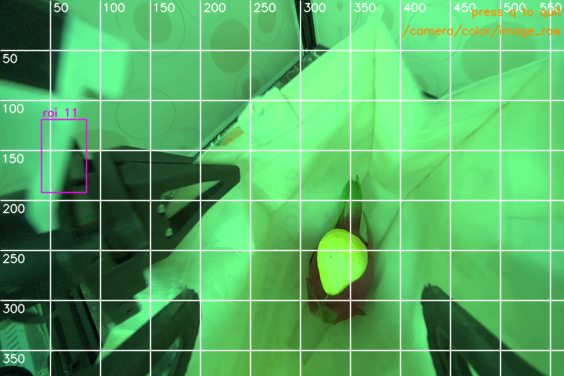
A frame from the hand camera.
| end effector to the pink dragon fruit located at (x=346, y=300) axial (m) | 0.11 |
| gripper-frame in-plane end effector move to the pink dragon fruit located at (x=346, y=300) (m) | 0.04 to the right, 0.15 down |
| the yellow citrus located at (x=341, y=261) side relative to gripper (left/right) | right |
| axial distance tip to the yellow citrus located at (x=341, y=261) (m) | 0.11 |
